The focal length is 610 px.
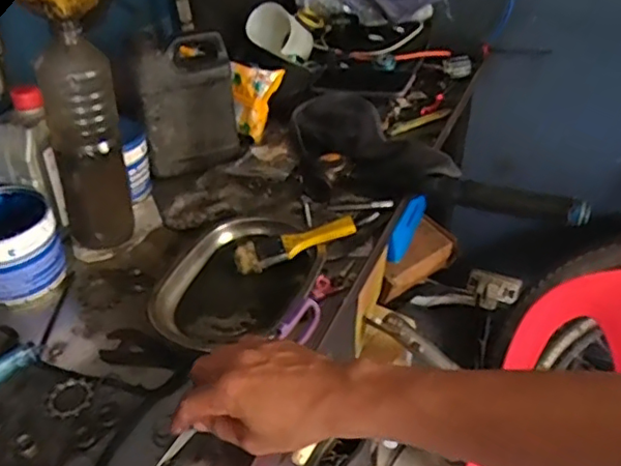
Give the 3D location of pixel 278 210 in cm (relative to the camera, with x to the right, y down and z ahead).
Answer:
(-4.1, -2.9, 80.6)

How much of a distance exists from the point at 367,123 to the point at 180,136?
0.268m

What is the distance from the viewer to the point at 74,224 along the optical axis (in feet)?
2.409

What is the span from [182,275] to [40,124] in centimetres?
22.5

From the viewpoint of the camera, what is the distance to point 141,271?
0.705 m

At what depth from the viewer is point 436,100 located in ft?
3.355

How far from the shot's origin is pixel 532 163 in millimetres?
1284

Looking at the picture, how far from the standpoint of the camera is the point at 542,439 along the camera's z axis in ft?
1.283

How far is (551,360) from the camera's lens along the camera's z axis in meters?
1.192

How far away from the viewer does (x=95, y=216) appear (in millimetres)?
711

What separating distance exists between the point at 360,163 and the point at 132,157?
0.298 m

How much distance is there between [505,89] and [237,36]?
533mm

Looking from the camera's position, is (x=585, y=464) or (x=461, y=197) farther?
(x=461, y=197)

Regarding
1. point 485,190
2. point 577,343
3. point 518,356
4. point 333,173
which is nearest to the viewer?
point 485,190

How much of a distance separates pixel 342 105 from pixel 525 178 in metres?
0.594

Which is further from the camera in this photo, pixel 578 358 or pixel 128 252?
pixel 578 358

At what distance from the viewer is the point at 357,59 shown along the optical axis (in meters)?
1.014

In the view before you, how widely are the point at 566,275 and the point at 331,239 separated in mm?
680

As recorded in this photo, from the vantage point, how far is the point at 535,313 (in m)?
0.893

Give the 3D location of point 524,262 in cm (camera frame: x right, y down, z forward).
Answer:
(49.4, 6.8, 142.2)

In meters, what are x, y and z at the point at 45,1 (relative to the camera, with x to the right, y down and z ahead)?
(-0.238, -0.208, 0.552)

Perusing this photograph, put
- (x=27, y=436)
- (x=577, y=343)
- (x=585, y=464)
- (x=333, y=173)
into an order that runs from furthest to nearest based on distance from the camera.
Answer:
(x=577, y=343) > (x=333, y=173) > (x=27, y=436) > (x=585, y=464)

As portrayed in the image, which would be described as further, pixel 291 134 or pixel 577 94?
pixel 577 94
